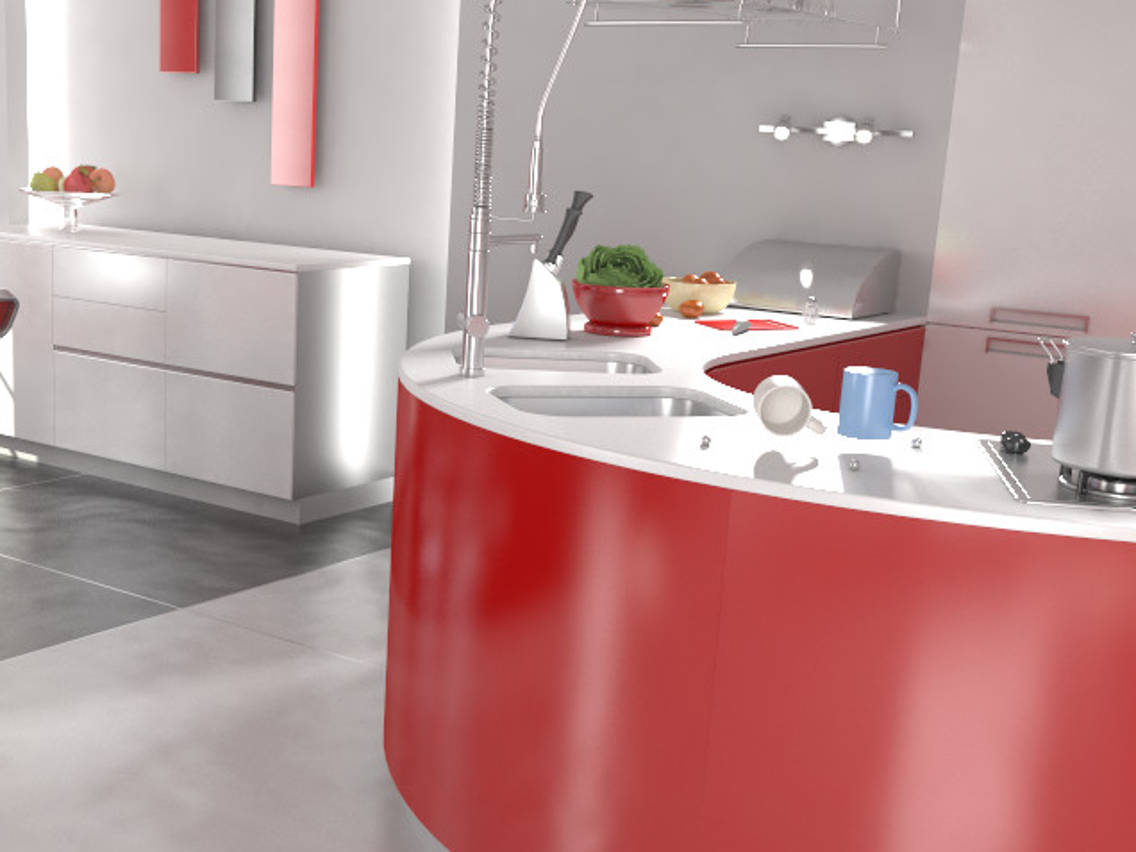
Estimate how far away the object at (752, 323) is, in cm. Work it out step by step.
Endpoints: (698, 324), (795, 325)
Real size ≈ 24.3 cm
Size in the image = √((795 − 698)² + (325 − 324)²) = 97 px
Focal length ≈ 1580 px
Depth = focal length × real size ÷ size in the image = 1580 × 24.3 ÷ 97 = 395.8 cm
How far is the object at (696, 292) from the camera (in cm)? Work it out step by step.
Endpoints: (666, 295), (734, 295)
Real size ≈ 18.2 cm
Size in the image = 734 − 666 = 68 px
Depth = focal length × real size ÷ size in the image = 1580 × 18.2 ÷ 68 = 422.9 cm
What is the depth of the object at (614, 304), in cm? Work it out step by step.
Endpoints: (572, 290), (666, 296)
Real size ≈ 22.3 cm
Size in the image = √((666 − 572)² + (296 − 290)²) = 94 px
Depth = focal length × real size ÷ size in the image = 1580 × 22.3 ÷ 94 = 374.8 cm
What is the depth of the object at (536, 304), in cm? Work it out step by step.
Endpoints: (534, 257), (534, 338)
Real size ≈ 18.2 cm
Size in the image = 338 − 257 = 81 px
Depth = focal length × real size ÷ size in the image = 1580 × 18.2 ÷ 81 = 355.0 cm
